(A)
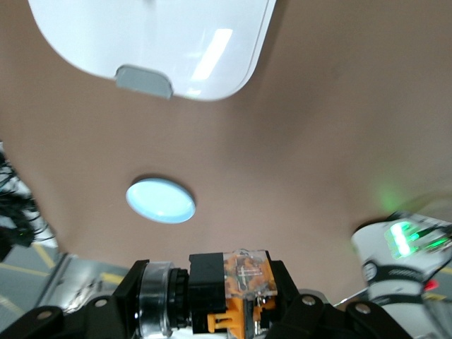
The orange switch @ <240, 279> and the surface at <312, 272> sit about 93 cm from each other.
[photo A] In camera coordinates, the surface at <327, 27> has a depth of 39 cm.
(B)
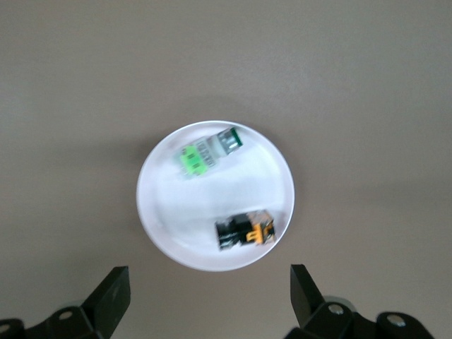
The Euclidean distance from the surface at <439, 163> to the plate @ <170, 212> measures 34 cm.
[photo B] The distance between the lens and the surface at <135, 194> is 34 cm.
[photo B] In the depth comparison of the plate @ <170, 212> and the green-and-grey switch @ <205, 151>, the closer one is the green-and-grey switch.
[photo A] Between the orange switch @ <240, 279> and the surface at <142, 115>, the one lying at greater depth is the surface at <142, 115>.
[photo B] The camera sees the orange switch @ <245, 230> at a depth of 31 cm.
